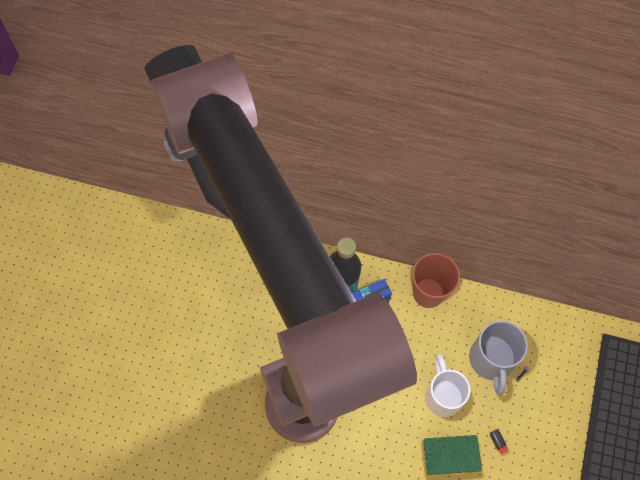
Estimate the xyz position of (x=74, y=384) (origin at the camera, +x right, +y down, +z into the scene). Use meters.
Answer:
(-0.434, 0.255, 1.595)

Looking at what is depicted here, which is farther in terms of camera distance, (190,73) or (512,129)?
(512,129)

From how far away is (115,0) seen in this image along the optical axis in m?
2.85

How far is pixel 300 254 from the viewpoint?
94.2 cm

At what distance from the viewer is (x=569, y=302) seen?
251.6cm

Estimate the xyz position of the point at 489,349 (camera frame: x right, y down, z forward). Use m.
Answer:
(0.306, 0.198, 1.633)

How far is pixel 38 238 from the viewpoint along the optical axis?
1.69 meters

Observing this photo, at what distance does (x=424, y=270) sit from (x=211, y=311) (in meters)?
0.40

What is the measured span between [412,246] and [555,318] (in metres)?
0.93

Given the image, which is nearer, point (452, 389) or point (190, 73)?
point (190, 73)

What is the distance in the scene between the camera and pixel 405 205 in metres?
2.61

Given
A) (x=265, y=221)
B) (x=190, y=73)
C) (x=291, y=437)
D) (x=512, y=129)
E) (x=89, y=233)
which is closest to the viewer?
(x=265, y=221)

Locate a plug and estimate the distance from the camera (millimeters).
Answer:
(498, 441), 1560 millimeters

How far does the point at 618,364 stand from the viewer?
1.61 metres

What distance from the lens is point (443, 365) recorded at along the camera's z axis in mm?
1555

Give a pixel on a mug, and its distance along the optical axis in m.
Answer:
[446,390], 1.603 m

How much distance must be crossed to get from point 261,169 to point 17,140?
72.23 inches

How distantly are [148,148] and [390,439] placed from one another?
1.40 metres

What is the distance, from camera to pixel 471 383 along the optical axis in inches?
63.51
